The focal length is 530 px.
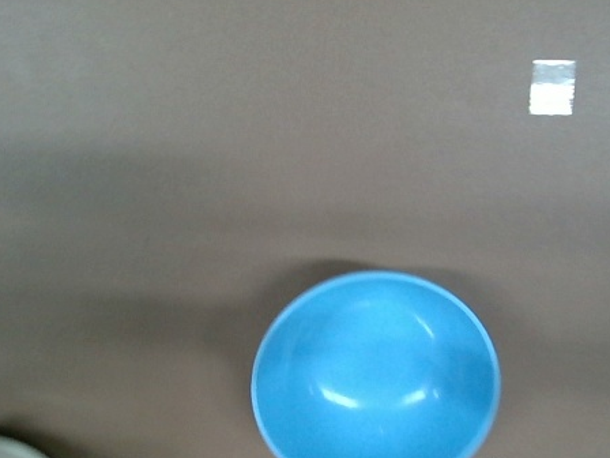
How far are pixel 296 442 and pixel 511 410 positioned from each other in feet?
0.483

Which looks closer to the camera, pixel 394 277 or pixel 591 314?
pixel 394 277

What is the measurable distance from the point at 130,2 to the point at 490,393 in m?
0.290

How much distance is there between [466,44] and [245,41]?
12.3cm

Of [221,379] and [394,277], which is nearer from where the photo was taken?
[394,277]

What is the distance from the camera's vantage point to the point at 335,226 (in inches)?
12.60

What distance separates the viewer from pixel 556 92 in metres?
0.298

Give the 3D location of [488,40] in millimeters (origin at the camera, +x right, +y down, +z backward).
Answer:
(103, -106, -296)

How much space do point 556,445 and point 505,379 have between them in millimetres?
63

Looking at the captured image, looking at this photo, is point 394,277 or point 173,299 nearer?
point 394,277

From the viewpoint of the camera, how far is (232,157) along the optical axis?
0.317 m

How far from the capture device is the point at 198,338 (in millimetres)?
338

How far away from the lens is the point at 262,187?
0.319 m

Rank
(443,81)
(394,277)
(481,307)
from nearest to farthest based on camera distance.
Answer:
1. (394,277)
2. (443,81)
3. (481,307)

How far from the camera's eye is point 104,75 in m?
0.314

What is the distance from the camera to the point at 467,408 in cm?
29.3

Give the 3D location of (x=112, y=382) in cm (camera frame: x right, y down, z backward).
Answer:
(-12.4, 9.9, -34.7)

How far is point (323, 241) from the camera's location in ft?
1.057

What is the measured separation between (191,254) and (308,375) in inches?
4.05

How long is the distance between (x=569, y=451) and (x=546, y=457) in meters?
0.016

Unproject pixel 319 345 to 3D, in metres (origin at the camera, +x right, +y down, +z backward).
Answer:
(0.009, 0.072, -0.321)

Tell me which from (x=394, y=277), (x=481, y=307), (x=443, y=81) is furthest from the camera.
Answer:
(x=481, y=307)

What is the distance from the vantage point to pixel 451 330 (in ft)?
0.972
